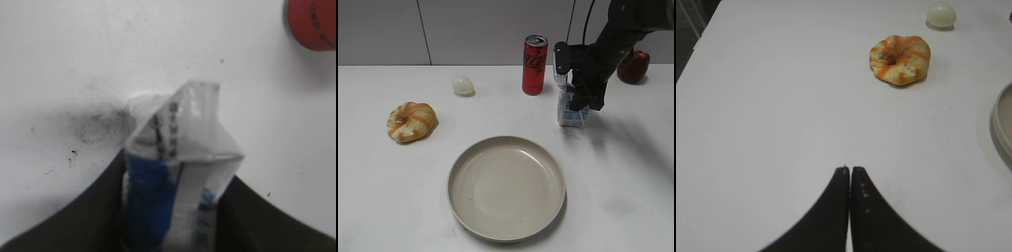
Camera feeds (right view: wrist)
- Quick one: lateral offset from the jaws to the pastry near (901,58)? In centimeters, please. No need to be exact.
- Estimate: 9 centimeters to the right.
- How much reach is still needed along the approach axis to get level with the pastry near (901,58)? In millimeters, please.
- 317 millimeters more.
